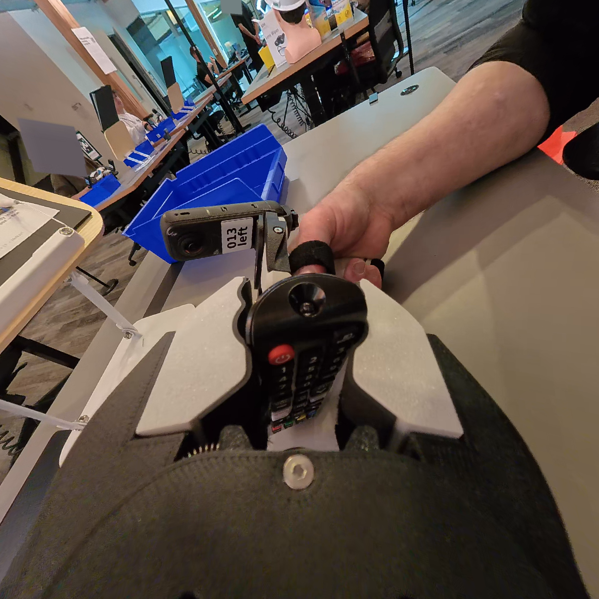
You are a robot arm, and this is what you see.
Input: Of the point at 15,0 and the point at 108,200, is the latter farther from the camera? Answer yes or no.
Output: no
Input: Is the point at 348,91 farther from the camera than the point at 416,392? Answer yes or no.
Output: yes
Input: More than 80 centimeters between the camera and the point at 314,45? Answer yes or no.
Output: yes
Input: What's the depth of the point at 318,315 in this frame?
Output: 8 centimeters
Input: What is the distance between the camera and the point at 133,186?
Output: 195 centimeters
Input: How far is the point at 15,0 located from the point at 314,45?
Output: 626 centimeters
